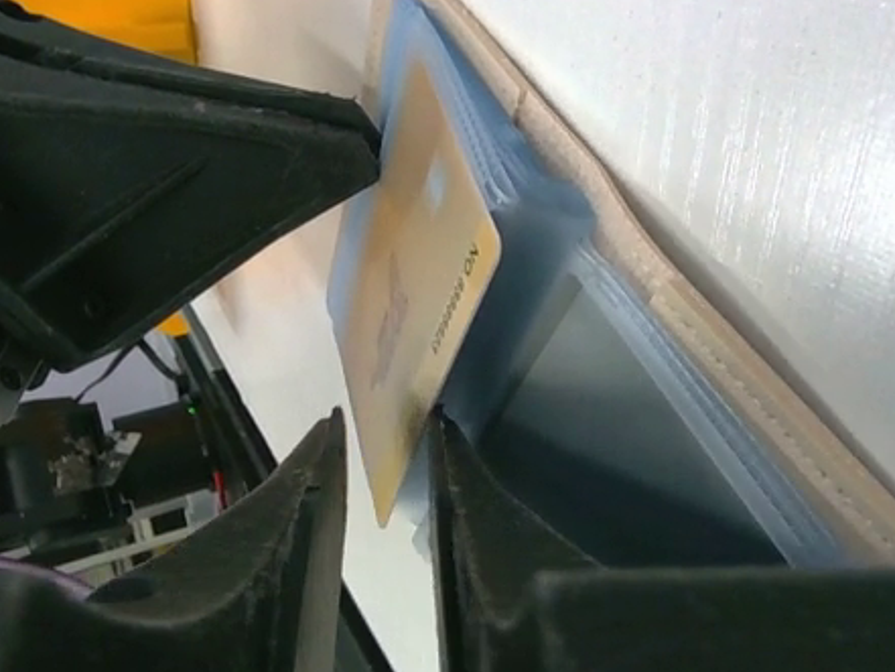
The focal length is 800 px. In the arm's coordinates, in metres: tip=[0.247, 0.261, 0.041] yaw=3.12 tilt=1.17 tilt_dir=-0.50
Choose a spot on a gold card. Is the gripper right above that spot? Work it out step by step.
Gold card: at (429, 250)
Spot straight below the gripper: (467, 415)
Gap right in the image ≈ -0.007 m
Gap up in the image ≈ 0.033 m
Image right, in the arm's axes = (cos(yaw), sin(yaw)) = (cos(3.12), sin(3.12)) = (-1.000, 0.022)
Image up, in the arm's axes = (-sin(yaw), cos(yaw)) = (-0.022, -1.000)
Move = gap right · image right + gap up · image up = -0.007 · (-1.000, 0.022) + 0.033 · (-0.022, -1.000) = (0.006, -0.033) m
Target = tip + move = (0.247, 0.261) + (0.006, -0.033) = (0.253, 0.228) m
Length of the move = √(0.006² + (-0.033)²) = 0.034 m
Lined up (within 0.02 m)? 0.034 ≥ 0.02, so no
